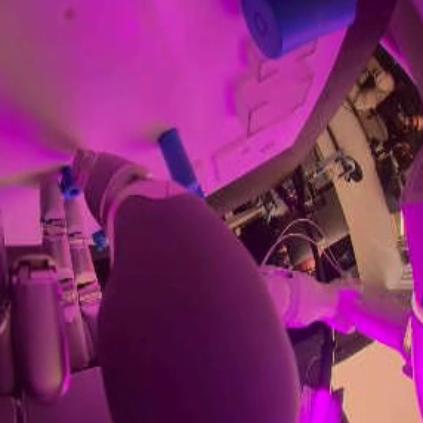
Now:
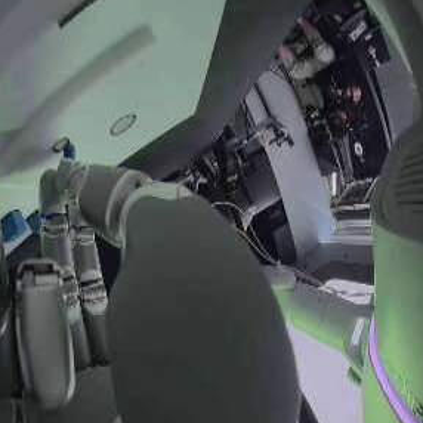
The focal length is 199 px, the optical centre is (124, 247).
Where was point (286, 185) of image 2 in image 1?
[353, 222]
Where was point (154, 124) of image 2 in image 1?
[272, 151]
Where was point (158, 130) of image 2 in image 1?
[271, 155]
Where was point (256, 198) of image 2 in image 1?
[325, 232]
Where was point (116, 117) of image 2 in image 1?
[265, 143]
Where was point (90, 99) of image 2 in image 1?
[265, 132]
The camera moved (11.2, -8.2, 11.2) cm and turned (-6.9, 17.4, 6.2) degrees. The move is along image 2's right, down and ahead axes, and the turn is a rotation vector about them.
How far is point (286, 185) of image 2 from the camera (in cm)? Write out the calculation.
Same point in image 1: (353, 222)
Lens distortion: too large to triangulate
Depth by eye ≈ 231.5 cm
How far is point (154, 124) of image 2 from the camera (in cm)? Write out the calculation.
Same point in image 1: (272, 151)
Lens distortion: too large to triangulate
Depth by eye ≈ 19.2 cm
